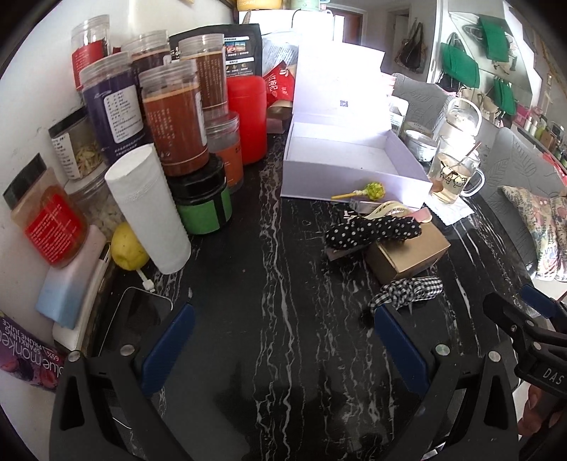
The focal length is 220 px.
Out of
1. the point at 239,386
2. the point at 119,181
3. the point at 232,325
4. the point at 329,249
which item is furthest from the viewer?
the point at 329,249

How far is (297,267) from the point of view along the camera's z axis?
0.750 ft

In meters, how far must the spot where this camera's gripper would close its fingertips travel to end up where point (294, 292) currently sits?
0.082

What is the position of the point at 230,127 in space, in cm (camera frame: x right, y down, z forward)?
(-6.4, -14.1, 24.1)

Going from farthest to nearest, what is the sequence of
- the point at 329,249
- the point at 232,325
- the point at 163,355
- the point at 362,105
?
the point at 362,105 → the point at 329,249 → the point at 232,325 → the point at 163,355

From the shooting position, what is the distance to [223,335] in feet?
0.583

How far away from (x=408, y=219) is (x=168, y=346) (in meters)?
0.216

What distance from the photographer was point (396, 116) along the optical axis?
467mm

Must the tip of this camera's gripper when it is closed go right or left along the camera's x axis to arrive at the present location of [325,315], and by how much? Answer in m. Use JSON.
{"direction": "right", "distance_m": 0.040}

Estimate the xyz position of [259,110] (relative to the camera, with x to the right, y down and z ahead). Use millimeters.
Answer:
(-36, -207, 303)

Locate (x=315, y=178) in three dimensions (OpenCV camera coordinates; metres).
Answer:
(0.044, -0.081, 0.277)

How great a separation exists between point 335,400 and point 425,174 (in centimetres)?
32.1

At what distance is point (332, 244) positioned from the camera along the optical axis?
0.213 m

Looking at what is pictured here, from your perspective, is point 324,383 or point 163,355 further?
point 324,383

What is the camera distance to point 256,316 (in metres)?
0.192

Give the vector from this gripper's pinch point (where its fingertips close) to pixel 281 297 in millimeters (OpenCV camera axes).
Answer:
(0, 21, 75)

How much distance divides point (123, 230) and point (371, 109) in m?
0.510

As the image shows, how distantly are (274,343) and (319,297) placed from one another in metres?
0.063

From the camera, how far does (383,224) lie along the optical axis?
0.646 ft

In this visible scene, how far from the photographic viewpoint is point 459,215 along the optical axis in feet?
0.976

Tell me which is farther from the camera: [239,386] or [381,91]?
[381,91]

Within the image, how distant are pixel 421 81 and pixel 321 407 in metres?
2.390

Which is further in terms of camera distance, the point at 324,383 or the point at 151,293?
the point at 151,293

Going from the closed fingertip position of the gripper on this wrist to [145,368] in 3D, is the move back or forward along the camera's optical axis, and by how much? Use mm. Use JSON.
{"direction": "back", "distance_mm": 75}

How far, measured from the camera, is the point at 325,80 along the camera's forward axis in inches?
15.85

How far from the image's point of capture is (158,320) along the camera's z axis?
17.7cm

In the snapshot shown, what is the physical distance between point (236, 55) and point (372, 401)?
0.553m
